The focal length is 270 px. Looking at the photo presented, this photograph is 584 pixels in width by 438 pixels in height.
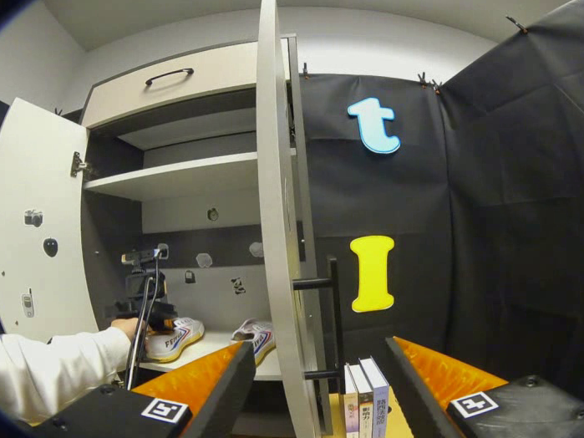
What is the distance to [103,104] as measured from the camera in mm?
471

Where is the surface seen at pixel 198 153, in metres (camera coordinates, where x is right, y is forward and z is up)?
(-0.281, 0.745, 0.220)

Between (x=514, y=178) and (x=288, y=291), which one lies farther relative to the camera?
(x=514, y=178)

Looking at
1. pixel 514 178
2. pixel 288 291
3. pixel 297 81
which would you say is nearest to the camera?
pixel 288 291

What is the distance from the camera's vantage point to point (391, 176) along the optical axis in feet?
3.158

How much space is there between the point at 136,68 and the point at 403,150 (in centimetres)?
97.7

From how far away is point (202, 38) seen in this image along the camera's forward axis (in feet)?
3.457

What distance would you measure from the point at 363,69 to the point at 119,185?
114.1cm

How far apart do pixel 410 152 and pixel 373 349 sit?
91.1cm

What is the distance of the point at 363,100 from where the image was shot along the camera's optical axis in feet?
3.234

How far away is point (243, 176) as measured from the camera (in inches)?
23.36

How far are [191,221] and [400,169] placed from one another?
2.560ft

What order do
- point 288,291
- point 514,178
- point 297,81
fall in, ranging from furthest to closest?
point 514,178
point 297,81
point 288,291

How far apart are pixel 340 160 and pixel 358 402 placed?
34.53 inches

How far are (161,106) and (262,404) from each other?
2.721ft

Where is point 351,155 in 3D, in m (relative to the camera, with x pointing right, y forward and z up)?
(0.221, 0.969, 0.271)

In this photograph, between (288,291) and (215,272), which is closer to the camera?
(288,291)

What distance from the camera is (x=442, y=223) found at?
0.946 m

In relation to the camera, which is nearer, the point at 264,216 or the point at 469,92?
the point at 264,216

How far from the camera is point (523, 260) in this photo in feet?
1.945

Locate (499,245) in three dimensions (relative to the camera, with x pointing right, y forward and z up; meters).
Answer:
(0.694, 0.704, -0.099)

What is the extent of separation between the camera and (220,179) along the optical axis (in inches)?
23.55

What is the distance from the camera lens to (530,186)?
56.7cm
